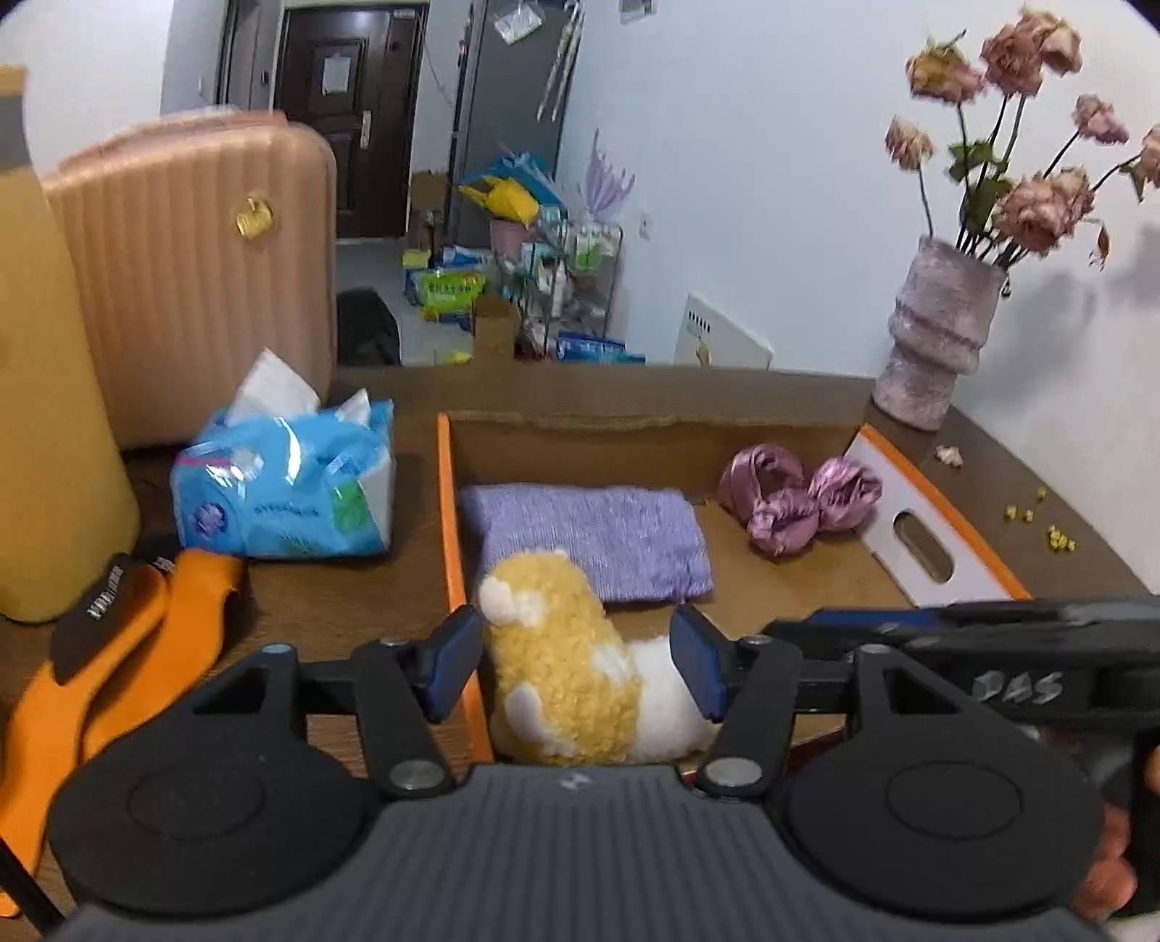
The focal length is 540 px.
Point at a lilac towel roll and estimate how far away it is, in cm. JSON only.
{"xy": [638, 544], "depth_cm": 30.1}
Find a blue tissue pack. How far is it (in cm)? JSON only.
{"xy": [308, 485], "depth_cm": 26.9}
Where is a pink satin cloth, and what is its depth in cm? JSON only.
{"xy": [763, 488], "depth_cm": 35.8}
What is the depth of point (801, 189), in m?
1.003
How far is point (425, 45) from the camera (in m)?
2.966
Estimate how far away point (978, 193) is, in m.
0.398
